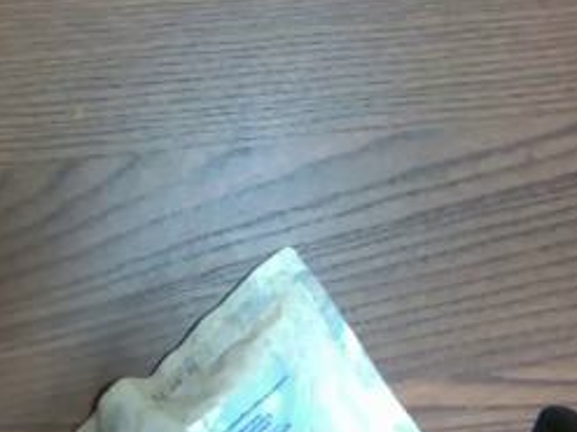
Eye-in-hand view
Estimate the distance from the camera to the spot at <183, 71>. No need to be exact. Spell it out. Thirty-seven centimetres.
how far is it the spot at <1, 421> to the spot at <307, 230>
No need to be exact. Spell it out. Seventeen centimetres.
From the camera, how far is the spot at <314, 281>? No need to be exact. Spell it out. Thirty-eight centimetres.
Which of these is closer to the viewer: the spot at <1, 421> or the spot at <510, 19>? The spot at <1, 421>.
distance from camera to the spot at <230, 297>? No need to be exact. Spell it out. Thirty-seven centimetres.
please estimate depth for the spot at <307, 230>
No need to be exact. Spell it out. Thirty-eight centimetres.
